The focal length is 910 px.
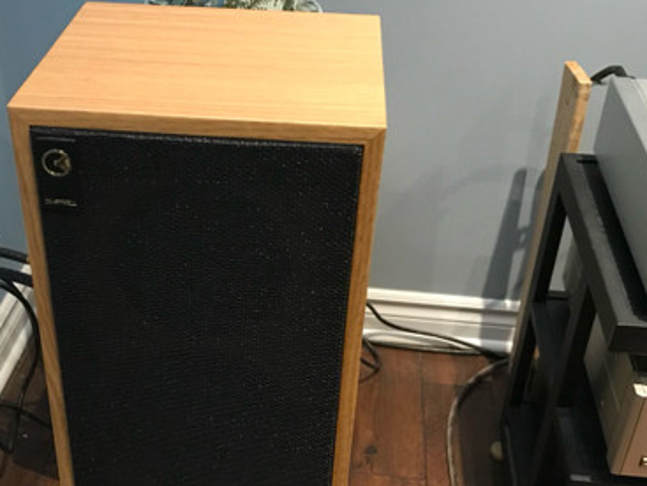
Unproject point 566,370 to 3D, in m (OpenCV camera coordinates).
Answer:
(0.26, 0.14, 1.01)

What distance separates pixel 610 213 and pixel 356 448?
1.79ft

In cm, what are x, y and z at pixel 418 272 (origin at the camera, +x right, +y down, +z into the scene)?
(15, 5, 150)

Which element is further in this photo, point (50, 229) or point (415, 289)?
point (415, 289)

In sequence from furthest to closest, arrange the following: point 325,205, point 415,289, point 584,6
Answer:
point 415,289 → point 584,6 → point 325,205

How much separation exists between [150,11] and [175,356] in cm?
25

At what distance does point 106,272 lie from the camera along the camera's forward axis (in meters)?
0.50

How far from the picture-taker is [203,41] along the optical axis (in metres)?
0.58

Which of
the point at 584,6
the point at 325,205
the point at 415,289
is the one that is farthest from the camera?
the point at 415,289

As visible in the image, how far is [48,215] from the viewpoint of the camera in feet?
1.57

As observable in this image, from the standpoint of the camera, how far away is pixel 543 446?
41.5 inches

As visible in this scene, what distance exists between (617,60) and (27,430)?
0.99 metres

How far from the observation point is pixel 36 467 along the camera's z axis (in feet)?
4.15

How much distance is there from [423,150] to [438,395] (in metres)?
0.39

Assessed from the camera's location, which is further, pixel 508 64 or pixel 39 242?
pixel 508 64

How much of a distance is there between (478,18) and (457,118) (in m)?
0.15

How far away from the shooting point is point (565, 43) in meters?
1.29

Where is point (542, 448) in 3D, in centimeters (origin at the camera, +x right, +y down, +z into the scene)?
(25, 24, 106)

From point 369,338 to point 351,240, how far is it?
1091 mm

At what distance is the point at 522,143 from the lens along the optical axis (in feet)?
4.48

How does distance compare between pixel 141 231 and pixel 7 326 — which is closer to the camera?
pixel 141 231

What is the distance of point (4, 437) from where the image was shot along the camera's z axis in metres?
1.31

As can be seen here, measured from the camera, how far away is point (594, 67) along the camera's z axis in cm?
131
